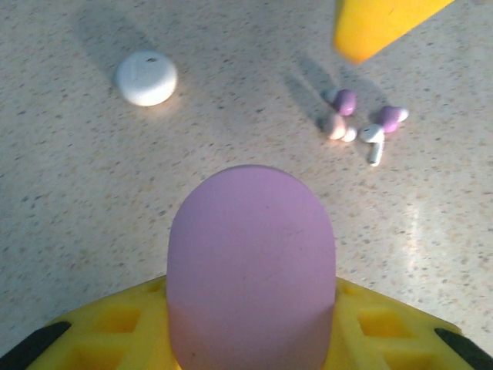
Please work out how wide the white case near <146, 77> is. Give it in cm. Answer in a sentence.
The real width of the white case near <146, 77> is roughly 4.7 centimeters.

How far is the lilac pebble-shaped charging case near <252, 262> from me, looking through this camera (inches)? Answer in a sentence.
Measured from the camera, the lilac pebble-shaped charging case near <252, 262> is 2.6 inches away.

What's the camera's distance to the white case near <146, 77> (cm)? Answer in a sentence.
The white case near <146, 77> has a depth from the camera of 23.4 centimeters.

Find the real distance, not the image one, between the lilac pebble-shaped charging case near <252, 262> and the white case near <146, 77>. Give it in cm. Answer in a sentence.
The 3D distance between the lilac pebble-shaped charging case near <252, 262> and the white case near <146, 77> comes to 21.2 centimeters.

